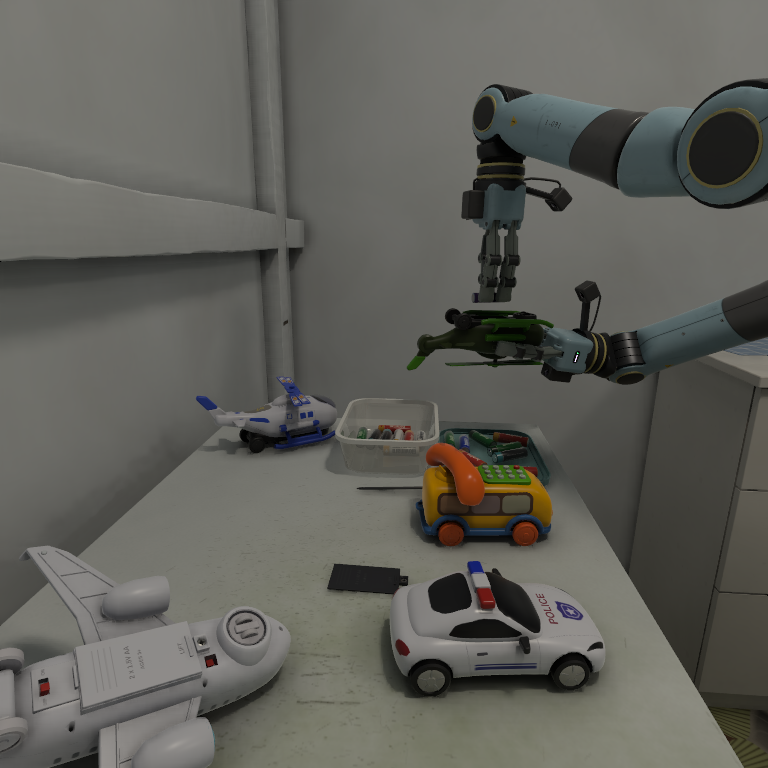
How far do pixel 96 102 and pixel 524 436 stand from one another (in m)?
0.69

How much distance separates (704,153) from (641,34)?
3.386 ft

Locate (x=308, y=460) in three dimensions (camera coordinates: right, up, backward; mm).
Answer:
(-102, -103, -688)

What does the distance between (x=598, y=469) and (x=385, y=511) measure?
1104 mm

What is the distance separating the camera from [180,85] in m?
0.76

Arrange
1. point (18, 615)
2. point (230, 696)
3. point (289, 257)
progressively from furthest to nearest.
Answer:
point (289, 257) > point (18, 615) > point (230, 696)

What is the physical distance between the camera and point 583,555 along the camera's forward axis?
1.578 feet

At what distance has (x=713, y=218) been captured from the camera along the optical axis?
49.96 inches

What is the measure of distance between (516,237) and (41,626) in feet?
2.14

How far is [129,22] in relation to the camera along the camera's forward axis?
627mm

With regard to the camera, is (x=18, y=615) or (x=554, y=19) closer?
(x=18, y=615)

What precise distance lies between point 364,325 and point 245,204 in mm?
481

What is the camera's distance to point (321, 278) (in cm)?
138.8

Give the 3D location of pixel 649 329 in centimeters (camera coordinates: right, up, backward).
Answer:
(39.2, 8.0, -75.3)

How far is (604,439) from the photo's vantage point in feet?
4.73

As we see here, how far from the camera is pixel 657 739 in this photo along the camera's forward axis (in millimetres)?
303

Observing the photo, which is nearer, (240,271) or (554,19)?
(240,271)

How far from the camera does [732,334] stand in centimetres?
68.2

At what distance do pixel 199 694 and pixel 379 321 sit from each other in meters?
1.17

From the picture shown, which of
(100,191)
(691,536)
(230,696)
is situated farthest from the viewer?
(691,536)

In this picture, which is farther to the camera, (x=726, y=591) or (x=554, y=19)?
(x=554, y=19)

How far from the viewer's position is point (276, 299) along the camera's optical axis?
1.16 m

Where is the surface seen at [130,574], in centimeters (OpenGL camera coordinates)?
(-22.4, -16.8, -45.1)
